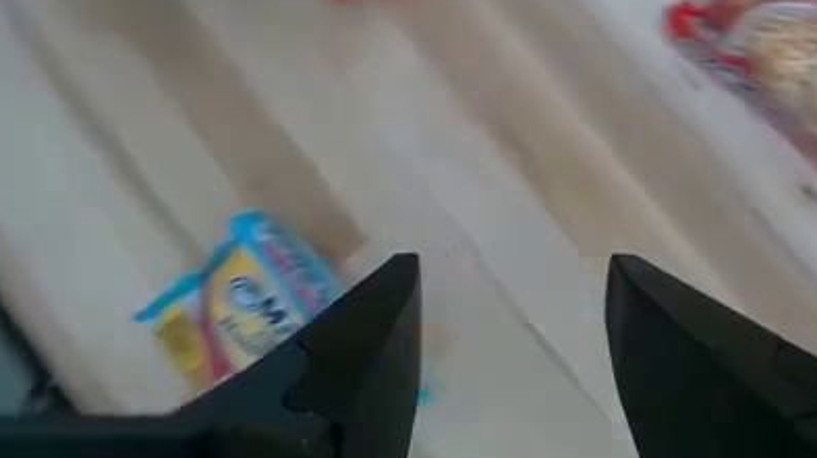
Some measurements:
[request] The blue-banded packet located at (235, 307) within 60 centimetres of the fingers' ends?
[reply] yes
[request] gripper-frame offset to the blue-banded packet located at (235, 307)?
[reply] 12.1 centimetres to the left, 12.7 centimetres down, 19.2 centimetres forward
